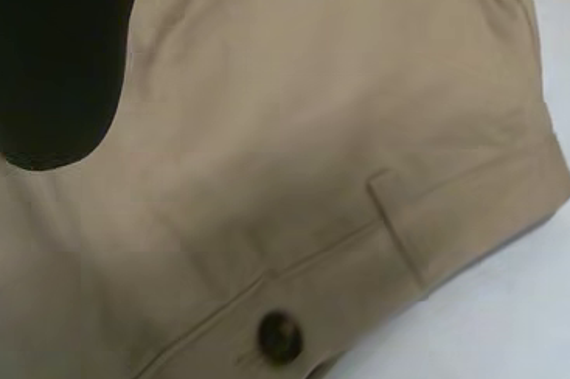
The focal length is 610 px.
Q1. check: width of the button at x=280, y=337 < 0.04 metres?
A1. yes

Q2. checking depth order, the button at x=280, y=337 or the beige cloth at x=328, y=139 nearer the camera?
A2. button

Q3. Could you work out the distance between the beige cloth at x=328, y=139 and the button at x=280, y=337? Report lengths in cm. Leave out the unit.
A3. 11

